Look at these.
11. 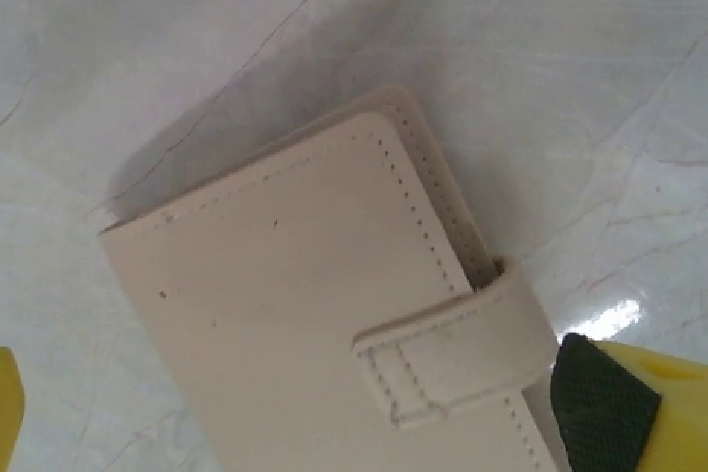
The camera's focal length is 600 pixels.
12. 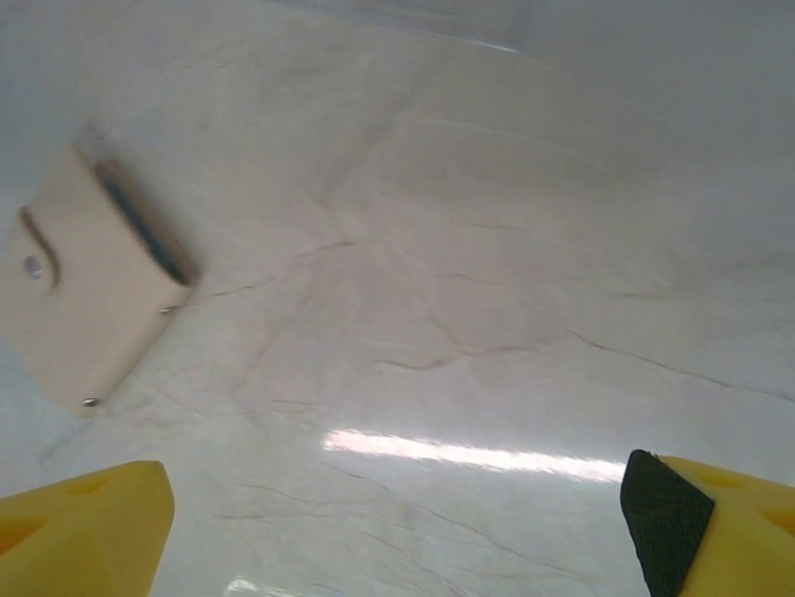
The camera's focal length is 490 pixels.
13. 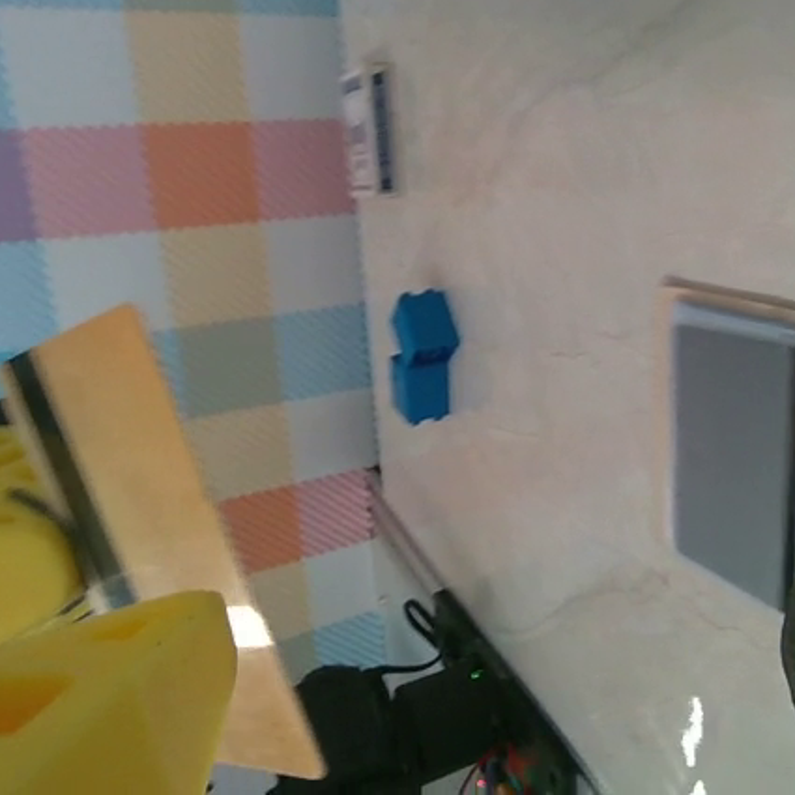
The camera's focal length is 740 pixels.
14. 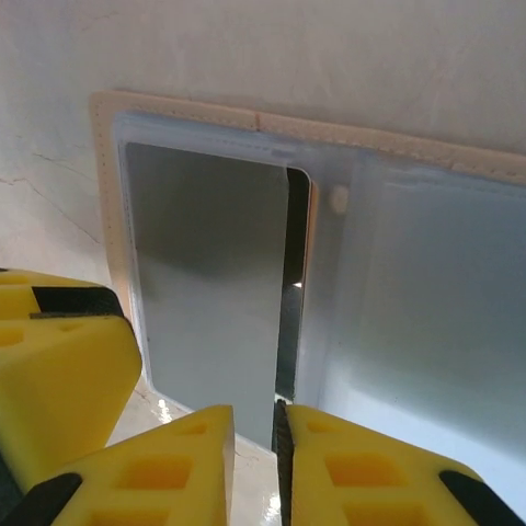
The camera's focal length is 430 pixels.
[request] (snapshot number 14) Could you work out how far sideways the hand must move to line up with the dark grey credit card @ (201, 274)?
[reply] 1.6 cm to the left
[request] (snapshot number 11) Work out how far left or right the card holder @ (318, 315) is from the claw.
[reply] 0.6 cm to the right
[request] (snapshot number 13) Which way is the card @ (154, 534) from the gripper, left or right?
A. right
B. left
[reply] B.
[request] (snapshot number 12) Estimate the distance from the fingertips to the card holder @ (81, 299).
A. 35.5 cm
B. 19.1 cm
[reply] B.
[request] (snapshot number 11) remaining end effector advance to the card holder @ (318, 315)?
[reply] 2.7 cm
